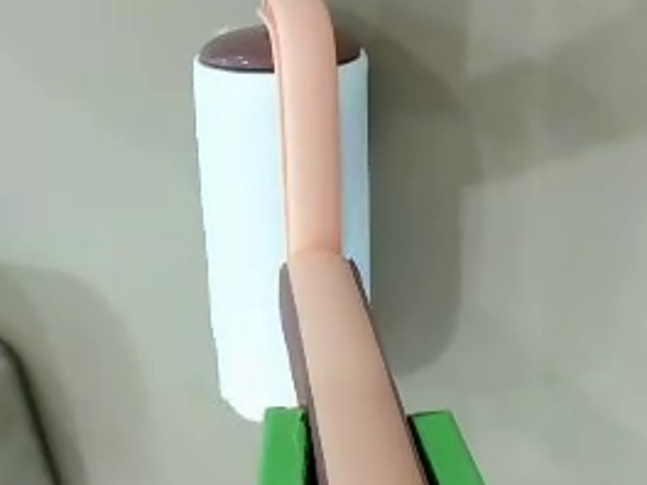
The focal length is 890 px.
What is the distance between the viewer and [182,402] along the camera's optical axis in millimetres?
339

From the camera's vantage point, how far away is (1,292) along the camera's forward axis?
1.266 ft

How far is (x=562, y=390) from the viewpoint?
24.4 cm

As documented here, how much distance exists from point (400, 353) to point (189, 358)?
0.306 ft

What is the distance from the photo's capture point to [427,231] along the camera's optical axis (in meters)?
0.25

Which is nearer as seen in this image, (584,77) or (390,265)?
(584,77)

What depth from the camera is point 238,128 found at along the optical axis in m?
0.21

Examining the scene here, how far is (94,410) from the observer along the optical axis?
14.84 inches

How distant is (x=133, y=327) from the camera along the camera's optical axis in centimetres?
33.9

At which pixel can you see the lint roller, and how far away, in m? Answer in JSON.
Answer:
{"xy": [270, 229], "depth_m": 0.226}

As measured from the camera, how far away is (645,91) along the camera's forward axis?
0.20m

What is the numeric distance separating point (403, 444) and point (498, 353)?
4.40 inches

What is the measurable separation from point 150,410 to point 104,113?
0.12 m

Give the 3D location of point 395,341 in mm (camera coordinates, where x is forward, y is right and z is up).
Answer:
(269, 22, -30)

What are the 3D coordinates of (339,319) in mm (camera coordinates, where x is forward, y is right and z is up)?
(178, 3, -16)

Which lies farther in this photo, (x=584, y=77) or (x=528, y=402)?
(x=528, y=402)

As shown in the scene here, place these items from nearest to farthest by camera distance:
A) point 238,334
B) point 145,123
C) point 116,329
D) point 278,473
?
point 278,473
point 238,334
point 145,123
point 116,329

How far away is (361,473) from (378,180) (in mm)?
125
